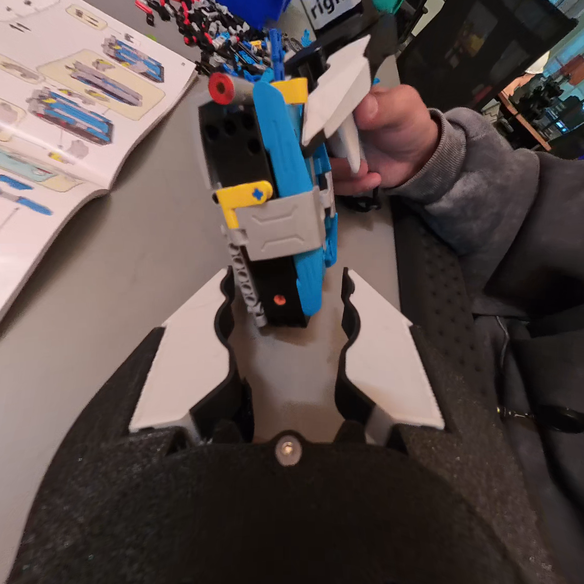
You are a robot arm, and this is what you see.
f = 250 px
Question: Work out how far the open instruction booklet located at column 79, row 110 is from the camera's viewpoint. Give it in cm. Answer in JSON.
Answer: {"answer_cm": 15.9}

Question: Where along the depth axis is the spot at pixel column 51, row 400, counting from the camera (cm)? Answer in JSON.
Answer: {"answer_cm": 10.8}

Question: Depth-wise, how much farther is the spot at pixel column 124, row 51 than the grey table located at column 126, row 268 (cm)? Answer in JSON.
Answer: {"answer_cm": 6.9}

